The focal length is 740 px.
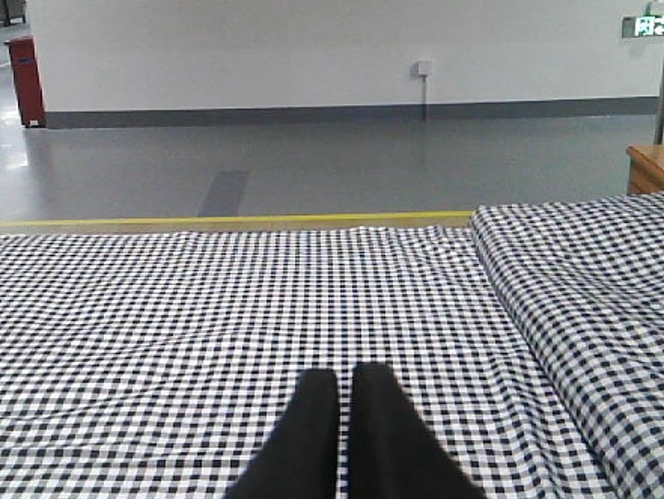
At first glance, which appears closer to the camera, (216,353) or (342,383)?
(342,383)

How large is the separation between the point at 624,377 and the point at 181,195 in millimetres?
2889

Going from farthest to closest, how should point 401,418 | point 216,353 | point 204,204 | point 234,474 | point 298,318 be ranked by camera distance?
point 204,204, point 298,318, point 216,353, point 234,474, point 401,418

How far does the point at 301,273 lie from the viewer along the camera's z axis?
1338mm

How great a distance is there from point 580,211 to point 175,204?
233.4cm

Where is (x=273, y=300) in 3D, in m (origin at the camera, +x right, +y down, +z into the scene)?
(-0.097, 0.085, 1.238)

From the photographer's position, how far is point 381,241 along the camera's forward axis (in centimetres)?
147.1

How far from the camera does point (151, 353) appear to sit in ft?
3.57

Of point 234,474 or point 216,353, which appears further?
point 216,353

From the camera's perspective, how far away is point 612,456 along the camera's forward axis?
78.9 cm

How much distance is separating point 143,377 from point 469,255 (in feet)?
2.14

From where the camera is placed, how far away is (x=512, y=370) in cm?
100.6

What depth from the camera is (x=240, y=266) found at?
1.39m

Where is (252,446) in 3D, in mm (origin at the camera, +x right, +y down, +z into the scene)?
(-92, 229, 876)

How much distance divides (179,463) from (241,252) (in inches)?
25.10

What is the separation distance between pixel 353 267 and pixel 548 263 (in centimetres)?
34.7

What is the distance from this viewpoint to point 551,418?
909 mm

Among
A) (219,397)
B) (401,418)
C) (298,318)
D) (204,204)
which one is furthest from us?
(204,204)

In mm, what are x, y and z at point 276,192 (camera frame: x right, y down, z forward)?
(-262, -268, 3509)

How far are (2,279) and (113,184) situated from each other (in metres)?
2.46

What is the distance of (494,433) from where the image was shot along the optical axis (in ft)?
2.89

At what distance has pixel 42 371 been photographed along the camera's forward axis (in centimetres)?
104.9
